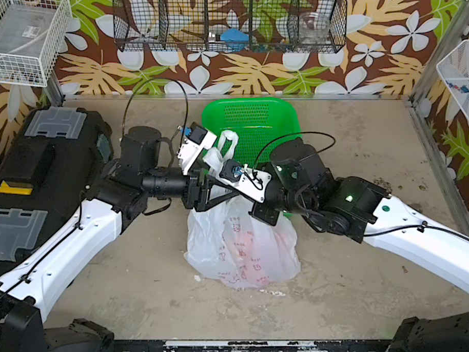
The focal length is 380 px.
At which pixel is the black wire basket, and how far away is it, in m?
(194, 10), 1.001 m
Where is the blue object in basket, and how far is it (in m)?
(235, 38), 0.968 m
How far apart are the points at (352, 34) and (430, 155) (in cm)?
43.1
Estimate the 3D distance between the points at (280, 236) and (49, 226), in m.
0.486
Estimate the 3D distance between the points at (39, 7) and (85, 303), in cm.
72.9
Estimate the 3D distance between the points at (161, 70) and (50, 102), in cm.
39.3
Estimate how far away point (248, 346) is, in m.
0.786
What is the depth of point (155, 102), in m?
1.234
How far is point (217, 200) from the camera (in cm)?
68.0
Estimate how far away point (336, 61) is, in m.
1.167
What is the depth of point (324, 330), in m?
0.806
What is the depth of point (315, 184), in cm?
55.2
